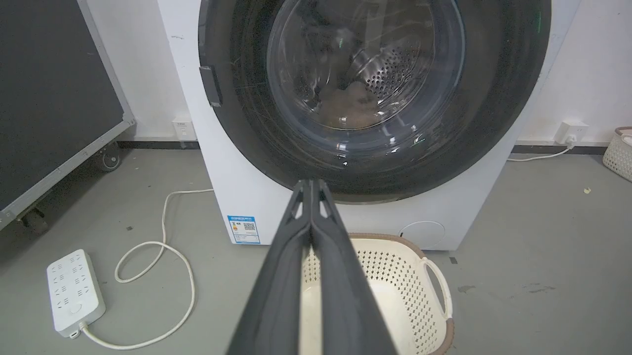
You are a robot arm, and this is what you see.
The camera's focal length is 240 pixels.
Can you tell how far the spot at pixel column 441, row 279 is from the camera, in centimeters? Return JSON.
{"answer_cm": 42.4}
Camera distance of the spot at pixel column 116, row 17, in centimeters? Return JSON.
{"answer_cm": 84.2}
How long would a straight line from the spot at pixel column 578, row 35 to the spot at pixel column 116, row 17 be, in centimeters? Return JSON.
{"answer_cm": 167.2}
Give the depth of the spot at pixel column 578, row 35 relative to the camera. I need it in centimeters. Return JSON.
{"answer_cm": 78.5}
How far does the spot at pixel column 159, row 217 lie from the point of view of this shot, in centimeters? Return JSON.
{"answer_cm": 80.1}
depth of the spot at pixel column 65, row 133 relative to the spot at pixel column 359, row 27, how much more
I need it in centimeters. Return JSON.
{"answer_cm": 38.3}
